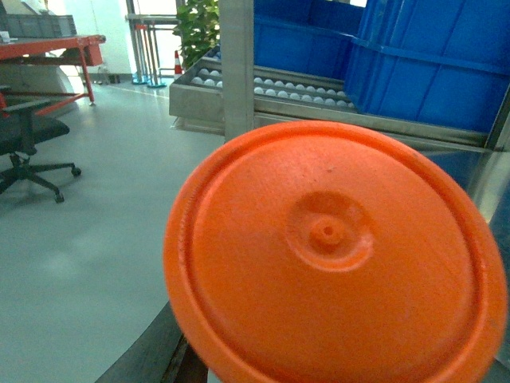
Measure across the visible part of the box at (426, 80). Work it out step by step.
Actual size ≈ 15.4 cm
Edges: (419, 120), (432, 55)
Apparent size = √((432 − 419)² + (120 − 55)²) = 66 px
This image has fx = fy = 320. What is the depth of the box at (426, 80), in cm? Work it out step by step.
Depth = focal length × actual size / apparent size = 320 × 15.4 / 66 = 74.7 cm
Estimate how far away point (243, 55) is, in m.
0.64
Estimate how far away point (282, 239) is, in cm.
6.9
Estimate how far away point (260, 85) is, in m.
1.00
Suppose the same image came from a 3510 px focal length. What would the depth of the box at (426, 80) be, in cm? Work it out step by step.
Depth = focal length × actual size / apparent size = 3510 × 15.4 / 66 = 819.0 cm
